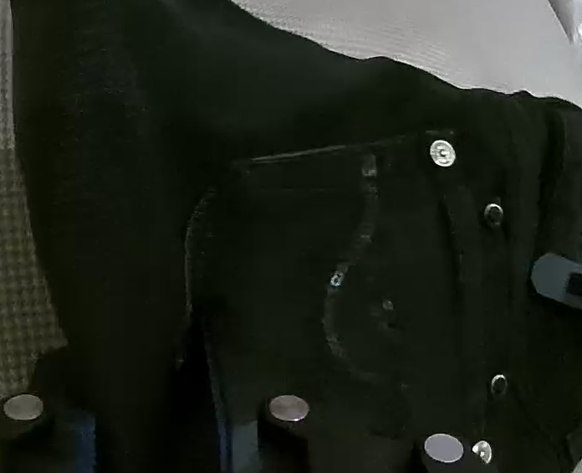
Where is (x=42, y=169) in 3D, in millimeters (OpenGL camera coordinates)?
(-53, 14, -101)

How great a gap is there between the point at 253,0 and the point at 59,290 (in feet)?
0.54

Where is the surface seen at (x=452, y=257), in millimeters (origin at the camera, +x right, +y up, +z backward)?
(56, -8, -172)

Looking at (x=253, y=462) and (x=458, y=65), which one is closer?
(x=253, y=462)

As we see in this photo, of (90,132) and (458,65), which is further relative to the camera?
(458,65)

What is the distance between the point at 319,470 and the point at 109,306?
0.177 ft

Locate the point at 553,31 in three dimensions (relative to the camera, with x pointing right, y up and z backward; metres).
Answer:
(0.326, 0.220, -0.520)

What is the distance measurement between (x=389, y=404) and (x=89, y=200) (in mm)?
105

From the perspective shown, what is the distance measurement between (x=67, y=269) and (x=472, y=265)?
0.441ft

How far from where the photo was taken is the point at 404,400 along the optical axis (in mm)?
153

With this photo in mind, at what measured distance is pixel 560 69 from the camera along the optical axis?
482 millimetres

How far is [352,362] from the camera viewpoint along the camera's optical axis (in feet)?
0.48

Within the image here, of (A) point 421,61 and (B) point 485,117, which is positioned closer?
(B) point 485,117

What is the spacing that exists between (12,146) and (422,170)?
0.433ft

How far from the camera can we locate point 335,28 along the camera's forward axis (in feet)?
0.80

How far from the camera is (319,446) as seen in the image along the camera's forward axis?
0.08 m

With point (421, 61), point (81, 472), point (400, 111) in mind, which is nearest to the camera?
point (81, 472)

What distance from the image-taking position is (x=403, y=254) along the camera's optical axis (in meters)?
0.16

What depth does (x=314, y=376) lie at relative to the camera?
0.14 meters

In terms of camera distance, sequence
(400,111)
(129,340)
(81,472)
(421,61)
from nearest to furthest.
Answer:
(81,472) → (129,340) → (400,111) → (421,61)

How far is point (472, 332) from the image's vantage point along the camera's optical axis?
172 mm

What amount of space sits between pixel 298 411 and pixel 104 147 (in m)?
0.07

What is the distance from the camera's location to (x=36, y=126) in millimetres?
102
